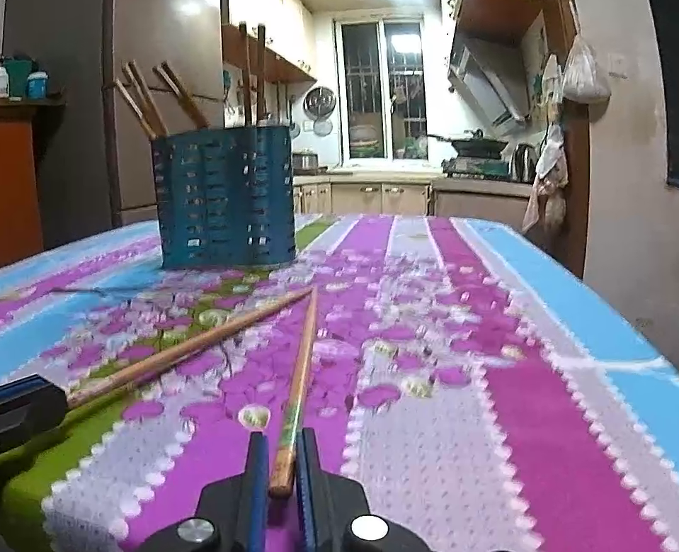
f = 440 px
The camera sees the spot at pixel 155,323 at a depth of 0.273 metres.
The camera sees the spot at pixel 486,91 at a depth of 2.422 metres.
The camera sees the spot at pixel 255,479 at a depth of 0.093 metres.
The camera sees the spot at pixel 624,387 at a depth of 0.184 metres.
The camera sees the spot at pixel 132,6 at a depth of 0.955 metres.
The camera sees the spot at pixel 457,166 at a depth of 2.254 metres.
